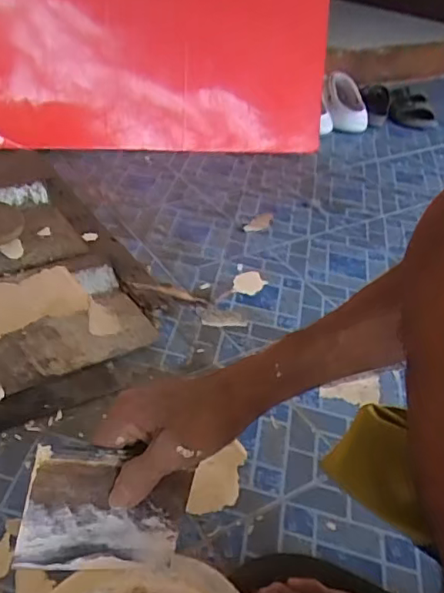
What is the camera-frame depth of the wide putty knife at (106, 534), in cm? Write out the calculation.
Opposite edges: (23, 506), (185, 505)
Physical span across the view ≈ 11.3 cm
Apparent span = √((185 - 23)² + (506 - 505)²) = 162 px
Focal length ≈ 550 px
Distance = focal length · physical span / apparent span = 550 · 11.3 / 162 = 38.4 cm
